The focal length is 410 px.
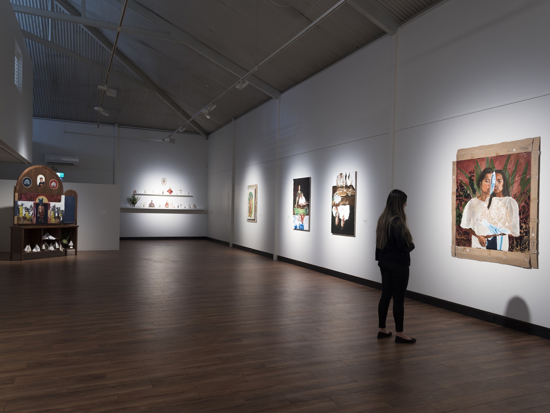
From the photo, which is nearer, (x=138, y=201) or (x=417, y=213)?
(x=417, y=213)

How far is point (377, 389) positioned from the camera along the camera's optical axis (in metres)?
3.57

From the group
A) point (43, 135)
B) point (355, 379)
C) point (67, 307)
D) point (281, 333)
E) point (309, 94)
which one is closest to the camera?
point (355, 379)

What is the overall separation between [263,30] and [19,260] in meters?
9.25

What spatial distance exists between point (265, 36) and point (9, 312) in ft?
25.5

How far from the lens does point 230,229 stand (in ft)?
56.8

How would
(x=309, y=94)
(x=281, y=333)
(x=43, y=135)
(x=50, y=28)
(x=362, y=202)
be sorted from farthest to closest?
(x=43, y=135), (x=50, y=28), (x=309, y=94), (x=362, y=202), (x=281, y=333)

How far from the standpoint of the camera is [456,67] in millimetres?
6644

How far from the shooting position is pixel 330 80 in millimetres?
10117

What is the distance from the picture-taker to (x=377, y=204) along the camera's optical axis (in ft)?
27.5

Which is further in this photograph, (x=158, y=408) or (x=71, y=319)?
(x=71, y=319)

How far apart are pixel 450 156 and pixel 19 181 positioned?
11487mm

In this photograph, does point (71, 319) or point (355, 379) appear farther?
point (71, 319)

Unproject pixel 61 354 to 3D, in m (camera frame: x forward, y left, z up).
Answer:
(4.27, 2.22, -1.54)

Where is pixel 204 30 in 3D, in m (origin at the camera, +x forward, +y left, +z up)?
(10.92, 1.87, 4.69)

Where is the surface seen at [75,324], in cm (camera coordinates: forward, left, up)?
(540, 262, -156)

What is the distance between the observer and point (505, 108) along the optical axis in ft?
19.1

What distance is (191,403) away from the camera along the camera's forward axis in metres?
3.22

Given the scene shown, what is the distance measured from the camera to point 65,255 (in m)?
12.9

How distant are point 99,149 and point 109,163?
755mm

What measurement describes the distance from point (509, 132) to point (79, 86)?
52.8ft

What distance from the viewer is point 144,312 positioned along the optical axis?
609 cm

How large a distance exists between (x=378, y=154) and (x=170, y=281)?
16.7 ft
